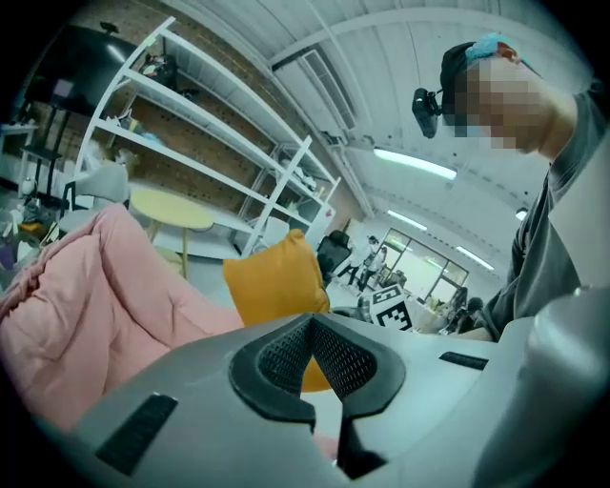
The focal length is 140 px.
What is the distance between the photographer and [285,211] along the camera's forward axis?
205.3cm

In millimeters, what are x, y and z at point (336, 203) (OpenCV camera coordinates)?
(788, -1164, 4029)

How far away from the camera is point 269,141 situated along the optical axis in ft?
6.221

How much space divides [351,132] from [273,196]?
2024 mm

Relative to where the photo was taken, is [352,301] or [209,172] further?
[352,301]

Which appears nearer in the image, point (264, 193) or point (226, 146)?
point (226, 146)

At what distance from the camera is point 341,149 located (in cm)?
245.5

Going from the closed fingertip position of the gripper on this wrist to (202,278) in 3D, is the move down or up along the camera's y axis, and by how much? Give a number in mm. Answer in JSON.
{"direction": "down", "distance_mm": 324}

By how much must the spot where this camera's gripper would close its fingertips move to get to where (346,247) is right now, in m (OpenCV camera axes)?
(0.531, -0.004, 1.961)

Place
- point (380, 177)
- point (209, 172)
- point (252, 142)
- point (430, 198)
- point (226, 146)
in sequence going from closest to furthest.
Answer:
point (209, 172), point (226, 146), point (252, 142), point (430, 198), point (380, 177)

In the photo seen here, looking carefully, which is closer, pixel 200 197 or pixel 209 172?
pixel 209 172

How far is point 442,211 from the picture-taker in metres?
2.710

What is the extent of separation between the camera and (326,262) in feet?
6.983

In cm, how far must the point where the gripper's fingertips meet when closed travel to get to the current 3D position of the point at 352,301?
344.1

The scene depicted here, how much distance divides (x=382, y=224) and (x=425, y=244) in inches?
73.41

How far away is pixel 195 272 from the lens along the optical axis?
53.22 inches

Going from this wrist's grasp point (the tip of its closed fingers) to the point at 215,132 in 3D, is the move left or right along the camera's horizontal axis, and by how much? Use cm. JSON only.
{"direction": "left", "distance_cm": 108.6}

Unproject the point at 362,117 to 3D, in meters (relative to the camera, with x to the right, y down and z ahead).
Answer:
(0.836, -1.991, 1.773)

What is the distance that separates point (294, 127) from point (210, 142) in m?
1.373

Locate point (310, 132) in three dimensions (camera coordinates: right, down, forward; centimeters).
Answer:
(1.4, -205.2, 226.2)

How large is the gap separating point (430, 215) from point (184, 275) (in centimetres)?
482.7

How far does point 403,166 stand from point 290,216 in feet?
8.098

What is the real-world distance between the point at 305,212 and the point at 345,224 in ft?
8.559

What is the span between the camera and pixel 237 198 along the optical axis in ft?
6.700

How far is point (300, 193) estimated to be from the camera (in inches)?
108.41

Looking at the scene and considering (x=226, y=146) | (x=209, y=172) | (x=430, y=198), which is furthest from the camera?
(x=430, y=198)

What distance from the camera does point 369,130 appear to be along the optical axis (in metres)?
1.948
